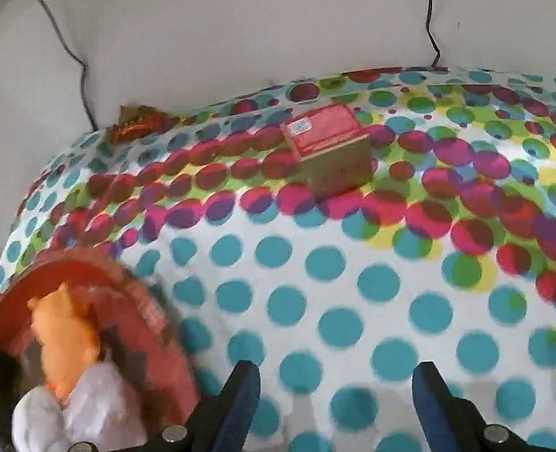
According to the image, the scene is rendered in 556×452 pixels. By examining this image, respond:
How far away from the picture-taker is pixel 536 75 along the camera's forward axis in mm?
254

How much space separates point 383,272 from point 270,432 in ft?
0.364

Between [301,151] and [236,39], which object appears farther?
[236,39]

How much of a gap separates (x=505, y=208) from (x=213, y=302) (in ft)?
0.658

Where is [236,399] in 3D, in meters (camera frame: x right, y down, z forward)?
(-0.014, 0.050, 0.089)

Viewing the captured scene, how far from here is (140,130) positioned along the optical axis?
34.7cm

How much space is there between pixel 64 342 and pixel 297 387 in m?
0.154

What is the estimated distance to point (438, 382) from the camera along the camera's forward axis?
0.087 metres

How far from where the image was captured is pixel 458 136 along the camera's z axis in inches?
9.05

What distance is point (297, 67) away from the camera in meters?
0.310

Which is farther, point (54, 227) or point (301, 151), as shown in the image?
point (54, 227)

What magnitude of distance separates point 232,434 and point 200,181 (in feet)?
0.732

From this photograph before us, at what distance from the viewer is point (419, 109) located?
0.842ft

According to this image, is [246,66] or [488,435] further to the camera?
[246,66]

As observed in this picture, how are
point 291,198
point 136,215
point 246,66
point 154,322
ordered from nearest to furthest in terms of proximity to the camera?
point 154,322 → point 291,198 → point 136,215 → point 246,66

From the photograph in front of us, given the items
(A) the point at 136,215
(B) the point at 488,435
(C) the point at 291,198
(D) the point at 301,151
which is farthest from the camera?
(A) the point at 136,215

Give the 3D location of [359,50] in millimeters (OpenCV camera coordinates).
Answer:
(69, -170, 288)

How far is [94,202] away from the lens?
1.019 ft

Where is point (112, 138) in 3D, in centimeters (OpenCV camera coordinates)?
(-19.7, -10.8, 35.7)

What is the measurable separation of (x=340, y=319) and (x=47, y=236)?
1.002 feet

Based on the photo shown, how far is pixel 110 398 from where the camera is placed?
0.460 feet

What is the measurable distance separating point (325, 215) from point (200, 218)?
3.76 inches

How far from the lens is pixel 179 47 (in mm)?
292
